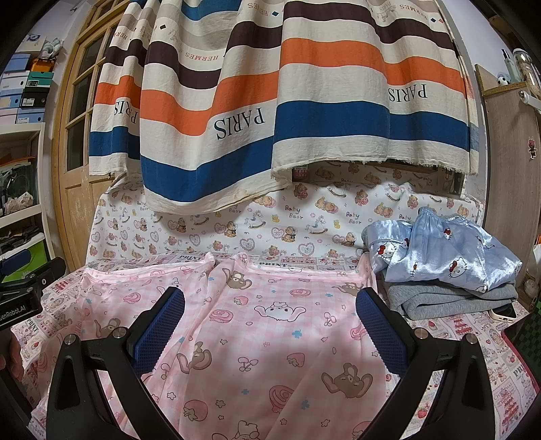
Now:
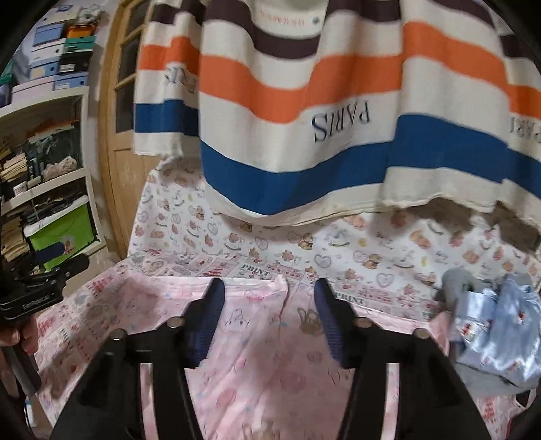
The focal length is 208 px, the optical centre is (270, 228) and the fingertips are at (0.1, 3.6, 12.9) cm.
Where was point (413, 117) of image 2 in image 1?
[285, 105]
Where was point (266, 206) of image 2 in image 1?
[189, 195]
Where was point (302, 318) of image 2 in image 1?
[227, 275]
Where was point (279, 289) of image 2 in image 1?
[208, 261]
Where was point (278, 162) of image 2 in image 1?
[196, 162]
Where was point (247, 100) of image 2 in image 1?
[173, 120]
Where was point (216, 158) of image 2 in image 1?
[152, 166]
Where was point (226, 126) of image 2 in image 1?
[158, 140]
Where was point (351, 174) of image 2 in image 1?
[254, 165]
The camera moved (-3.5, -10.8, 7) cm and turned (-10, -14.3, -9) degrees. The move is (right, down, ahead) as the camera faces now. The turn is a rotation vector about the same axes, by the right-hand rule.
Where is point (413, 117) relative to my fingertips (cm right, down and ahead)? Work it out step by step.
In image 1: (285, 105)
Lens distortion: too large to triangulate
Depth ≈ 16.5 cm
Right of the camera ≈ 15.8 cm
Down from the camera ≈ -12.3 cm
From the fingertips = (right, down, depth) − fingertips = (15.8, -12.3, 16.5) − (0.1, 3.6, 12.9) = (15.7, -15.9, 3.6) cm
If I closed now, would that point be between the fingertips? no
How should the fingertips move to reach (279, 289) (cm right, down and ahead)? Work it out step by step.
In image 1: (208, 261)
Lens distortion: small
With the camera's turn undone = (208, 261) rotated by (10, 14.3, 9) degrees = (261, 218)
Shift in y = 218 − 289 = -71 px
Pixels from centre = 218 − 228 = -10 px
Depth = (focal length × move down − pixels from centre × move ahead) / shift = (208 × (-10.8) − (-10) × 7) / (-71) = (-2246.4 − (-70)) / (-71) = -2176.4 / (-71) = 30.7 cm
Right of the camera ≈ 1.3 cm
Down from the camera ≈ 9.4 cm
From the fingertips = (right, down, depth) − fingertips = (1.3, 9.4, 30.7) − (0.1, 3.6, 12.9) = (1.2, 5.8, 17.8) cm
If I closed now, would that point be between the fingertips? no
